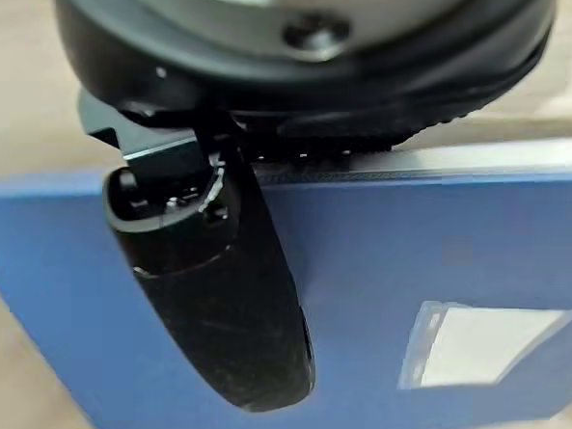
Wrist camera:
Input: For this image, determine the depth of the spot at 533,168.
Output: I'd estimate 0.092 m.
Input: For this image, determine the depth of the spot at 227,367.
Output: I'd estimate 0.078 m.
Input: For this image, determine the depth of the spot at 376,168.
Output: I'd estimate 0.093 m.
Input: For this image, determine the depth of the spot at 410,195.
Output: I'd estimate 0.092 m.
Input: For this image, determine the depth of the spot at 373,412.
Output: I'd estimate 0.168 m.
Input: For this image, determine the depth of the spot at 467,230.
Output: I'd estimate 0.101 m.
